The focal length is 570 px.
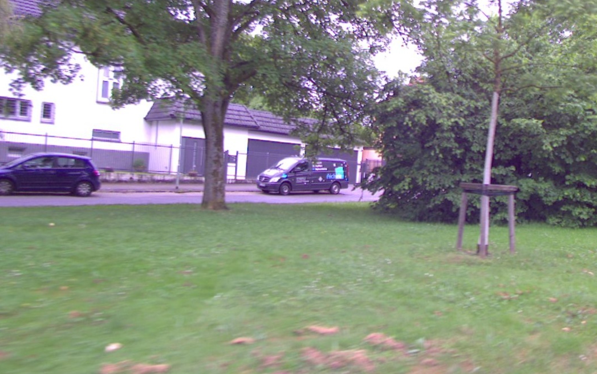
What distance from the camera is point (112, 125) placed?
113 ft

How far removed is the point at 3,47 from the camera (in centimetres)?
1505

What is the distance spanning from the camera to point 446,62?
1397 cm

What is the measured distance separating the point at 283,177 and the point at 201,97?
1353 centimetres

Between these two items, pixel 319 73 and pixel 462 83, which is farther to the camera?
pixel 319 73

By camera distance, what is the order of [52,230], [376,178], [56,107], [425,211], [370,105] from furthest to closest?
[56,107]
[370,105]
[376,178]
[425,211]
[52,230]

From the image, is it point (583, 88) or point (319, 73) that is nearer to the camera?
point (583, 88)

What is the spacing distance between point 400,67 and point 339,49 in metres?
4.56

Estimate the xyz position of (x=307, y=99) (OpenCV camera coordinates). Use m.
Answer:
(0.39, -3.13, 21.03)

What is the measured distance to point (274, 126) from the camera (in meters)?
38.3

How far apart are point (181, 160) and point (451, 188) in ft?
71.0

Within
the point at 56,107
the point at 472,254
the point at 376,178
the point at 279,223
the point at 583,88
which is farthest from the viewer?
the point at 56,107

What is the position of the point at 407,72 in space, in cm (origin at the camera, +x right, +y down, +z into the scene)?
(344, -347, 1744)

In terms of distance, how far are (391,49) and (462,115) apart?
17.8 feet

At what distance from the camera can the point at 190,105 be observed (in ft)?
48.7

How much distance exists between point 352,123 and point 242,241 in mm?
12390

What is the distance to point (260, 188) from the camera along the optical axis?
29.8 meters

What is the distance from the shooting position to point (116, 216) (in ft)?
42.7

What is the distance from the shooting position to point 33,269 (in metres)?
6.56

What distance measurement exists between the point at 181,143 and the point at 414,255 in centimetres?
2689

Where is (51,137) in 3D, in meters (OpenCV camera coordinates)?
(-13.14, -2.59, 32.49)

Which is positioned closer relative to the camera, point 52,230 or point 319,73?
point 52,230

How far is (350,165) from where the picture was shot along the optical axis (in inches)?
1478
